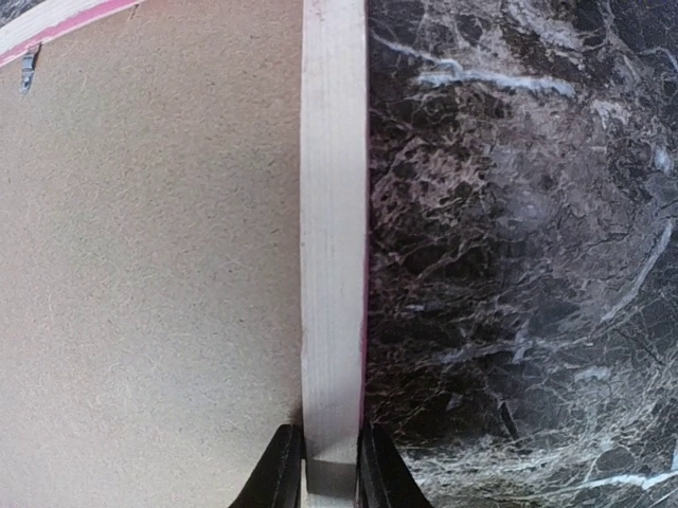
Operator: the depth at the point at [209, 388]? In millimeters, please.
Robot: ~104 millimeters.
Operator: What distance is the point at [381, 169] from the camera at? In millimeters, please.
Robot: ~93 millimeters.
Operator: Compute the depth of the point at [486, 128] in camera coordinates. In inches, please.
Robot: ~3.4 inches.
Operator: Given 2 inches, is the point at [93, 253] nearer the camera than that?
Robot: No.
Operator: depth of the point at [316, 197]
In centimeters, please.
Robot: ~9.2 centimeters.
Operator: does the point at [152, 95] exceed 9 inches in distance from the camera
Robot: No.
